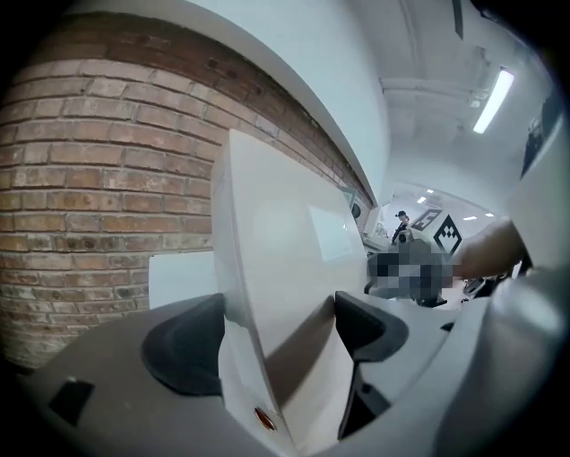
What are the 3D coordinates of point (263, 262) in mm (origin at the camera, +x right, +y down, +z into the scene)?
(-11, 18, 71)

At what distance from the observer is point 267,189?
90 mm

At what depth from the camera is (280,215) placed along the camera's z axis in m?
0.089

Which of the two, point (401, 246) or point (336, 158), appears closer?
point (401, 246)

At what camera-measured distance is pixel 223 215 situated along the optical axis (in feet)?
0.253

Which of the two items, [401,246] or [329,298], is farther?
[401,246]

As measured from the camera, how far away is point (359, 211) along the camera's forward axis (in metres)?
1.372

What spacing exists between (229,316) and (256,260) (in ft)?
0.133

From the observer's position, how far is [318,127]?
0.673m

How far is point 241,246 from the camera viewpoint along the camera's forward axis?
6.6cm

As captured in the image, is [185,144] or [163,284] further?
[185,144]

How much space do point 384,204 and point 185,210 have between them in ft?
10.759

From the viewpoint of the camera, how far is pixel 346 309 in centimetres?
7.1

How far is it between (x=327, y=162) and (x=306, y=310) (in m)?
0.964

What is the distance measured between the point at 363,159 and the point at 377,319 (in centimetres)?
128.4

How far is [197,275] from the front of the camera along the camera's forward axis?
0.324 metres

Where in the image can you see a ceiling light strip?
(495,100)

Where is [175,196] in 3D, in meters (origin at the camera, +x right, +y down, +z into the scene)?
(-0.322, -0.095, 0.326)
